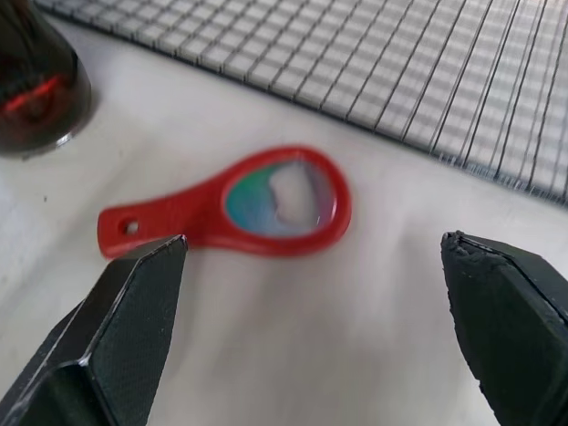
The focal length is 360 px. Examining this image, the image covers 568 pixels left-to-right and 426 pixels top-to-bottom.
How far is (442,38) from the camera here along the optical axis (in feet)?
0.599

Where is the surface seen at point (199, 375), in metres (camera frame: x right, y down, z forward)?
(-0.025, 0.048, 0.105)

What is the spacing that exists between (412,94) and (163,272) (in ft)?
0.445

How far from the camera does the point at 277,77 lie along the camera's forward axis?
0.541ft

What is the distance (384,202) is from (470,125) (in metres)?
0.060

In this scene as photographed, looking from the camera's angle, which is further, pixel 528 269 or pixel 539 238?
pixel 539 238

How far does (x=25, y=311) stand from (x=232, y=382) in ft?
0.230

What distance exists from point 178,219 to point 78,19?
133mm

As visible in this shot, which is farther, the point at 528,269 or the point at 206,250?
the point at 206,250

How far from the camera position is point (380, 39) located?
180mm

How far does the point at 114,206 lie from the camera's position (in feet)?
0.424

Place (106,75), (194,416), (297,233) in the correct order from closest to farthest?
(194,416), (297,233), (106,75)

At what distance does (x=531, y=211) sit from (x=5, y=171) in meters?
0.202

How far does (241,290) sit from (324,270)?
28mm

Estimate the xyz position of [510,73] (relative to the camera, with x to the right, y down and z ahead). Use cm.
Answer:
(10.9, -6.7, 17.3)

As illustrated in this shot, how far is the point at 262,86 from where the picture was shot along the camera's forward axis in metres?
0.162

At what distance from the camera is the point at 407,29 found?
0.604 feet

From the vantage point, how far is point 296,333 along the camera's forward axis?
112mm

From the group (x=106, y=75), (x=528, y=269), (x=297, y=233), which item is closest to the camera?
(x=528, y=269)

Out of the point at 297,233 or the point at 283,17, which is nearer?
the point at 297,233

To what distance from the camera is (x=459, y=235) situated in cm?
9.5

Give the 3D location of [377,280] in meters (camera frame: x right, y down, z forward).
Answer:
(0.031, 0.022, 0.120)

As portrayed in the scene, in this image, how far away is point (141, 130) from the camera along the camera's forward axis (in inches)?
5.80
